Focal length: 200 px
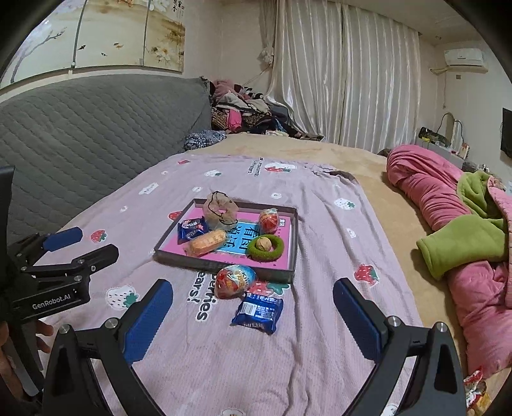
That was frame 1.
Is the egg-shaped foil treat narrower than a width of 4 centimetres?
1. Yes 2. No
2
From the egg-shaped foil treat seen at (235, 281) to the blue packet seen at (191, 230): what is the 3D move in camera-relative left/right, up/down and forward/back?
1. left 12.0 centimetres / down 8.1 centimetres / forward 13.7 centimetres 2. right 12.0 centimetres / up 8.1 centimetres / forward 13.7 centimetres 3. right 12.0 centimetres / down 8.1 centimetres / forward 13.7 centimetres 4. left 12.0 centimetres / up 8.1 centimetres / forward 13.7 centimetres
4
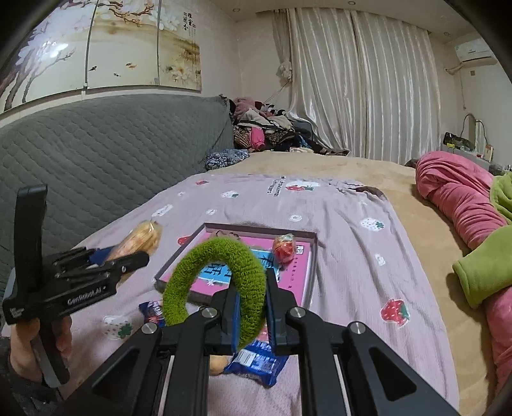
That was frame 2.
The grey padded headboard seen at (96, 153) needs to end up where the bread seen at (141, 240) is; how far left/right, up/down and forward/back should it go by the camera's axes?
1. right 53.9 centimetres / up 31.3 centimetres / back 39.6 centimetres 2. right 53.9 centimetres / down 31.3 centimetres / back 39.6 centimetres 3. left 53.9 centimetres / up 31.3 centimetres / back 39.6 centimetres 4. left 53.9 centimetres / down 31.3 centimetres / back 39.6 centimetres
2
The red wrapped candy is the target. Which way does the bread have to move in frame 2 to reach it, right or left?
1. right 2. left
1
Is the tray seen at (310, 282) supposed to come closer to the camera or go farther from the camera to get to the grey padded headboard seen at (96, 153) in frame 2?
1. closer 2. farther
2
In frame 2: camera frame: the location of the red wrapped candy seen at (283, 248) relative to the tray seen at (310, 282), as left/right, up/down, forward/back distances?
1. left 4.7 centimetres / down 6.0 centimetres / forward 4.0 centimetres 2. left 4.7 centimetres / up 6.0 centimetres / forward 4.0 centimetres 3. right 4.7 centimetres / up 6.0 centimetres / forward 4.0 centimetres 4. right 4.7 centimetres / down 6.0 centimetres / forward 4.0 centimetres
2
